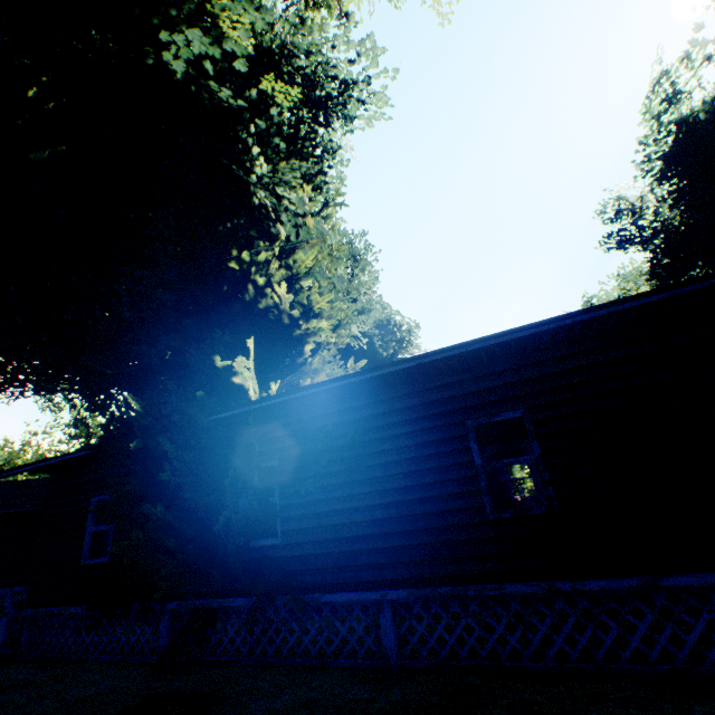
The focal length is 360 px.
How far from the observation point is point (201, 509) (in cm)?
758

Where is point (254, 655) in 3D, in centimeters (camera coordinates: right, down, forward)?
(-191, 551, 662)

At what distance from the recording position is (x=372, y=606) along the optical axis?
20.0 ft

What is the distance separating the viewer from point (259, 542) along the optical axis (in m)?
7.19

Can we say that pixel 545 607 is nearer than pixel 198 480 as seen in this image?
Yes

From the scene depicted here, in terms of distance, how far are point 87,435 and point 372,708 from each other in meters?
48.4

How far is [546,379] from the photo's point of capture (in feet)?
19.7

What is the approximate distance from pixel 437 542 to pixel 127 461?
21.2ft

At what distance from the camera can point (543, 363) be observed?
20.0 feet

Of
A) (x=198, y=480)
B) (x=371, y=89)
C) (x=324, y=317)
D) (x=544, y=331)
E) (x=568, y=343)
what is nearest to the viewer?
(x=544, y=331)

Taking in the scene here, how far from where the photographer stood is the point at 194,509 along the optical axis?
8117mm

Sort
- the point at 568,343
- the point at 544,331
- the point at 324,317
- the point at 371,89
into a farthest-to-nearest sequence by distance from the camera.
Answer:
the point at 371,89, the point at 324,317, the point at 568,343, the point at 544,331

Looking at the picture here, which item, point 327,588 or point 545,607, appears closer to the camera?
point 545,607

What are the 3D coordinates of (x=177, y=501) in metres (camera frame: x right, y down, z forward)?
(-3.81, 3.03, 7.54)

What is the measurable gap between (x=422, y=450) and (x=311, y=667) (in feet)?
13.5

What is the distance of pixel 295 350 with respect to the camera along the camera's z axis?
923 cm

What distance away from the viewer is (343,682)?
5.41 metres

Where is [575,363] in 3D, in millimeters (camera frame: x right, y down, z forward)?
(3599, 101, 5891)

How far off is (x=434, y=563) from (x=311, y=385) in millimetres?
3555

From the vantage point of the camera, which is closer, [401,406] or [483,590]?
[483,590]

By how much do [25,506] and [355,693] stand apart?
20.2 m

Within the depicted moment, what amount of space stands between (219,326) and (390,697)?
8.15m

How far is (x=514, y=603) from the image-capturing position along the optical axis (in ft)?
17.4
